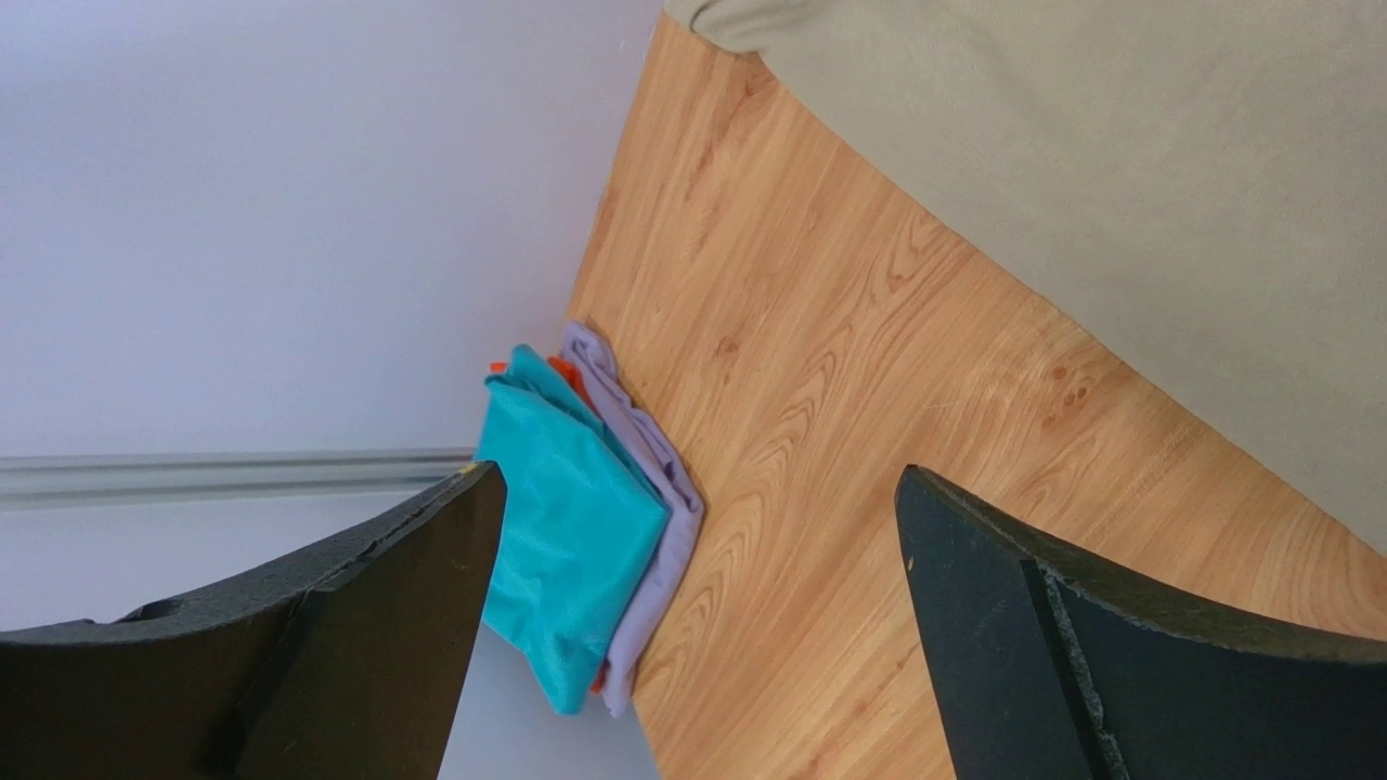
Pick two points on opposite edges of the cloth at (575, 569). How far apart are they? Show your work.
Real size ~ 24.6 cm
Edge pixels: (568, 386), (581, 706)
Apparent size = sqrt((581 - 568)**2 + (706 - 386)**2) = 320 px
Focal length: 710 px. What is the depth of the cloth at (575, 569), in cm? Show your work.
Depth = focal length * real size / apparent size = 710 * 24.6 / 320 = 54.6 cm
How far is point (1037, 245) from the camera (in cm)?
27.2
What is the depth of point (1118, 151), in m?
0.246
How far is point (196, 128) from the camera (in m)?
0.460
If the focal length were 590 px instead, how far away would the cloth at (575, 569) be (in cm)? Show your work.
Depth = focal length * real size / apparent size = 590 * 24.6 / 320 = 45.4 cm
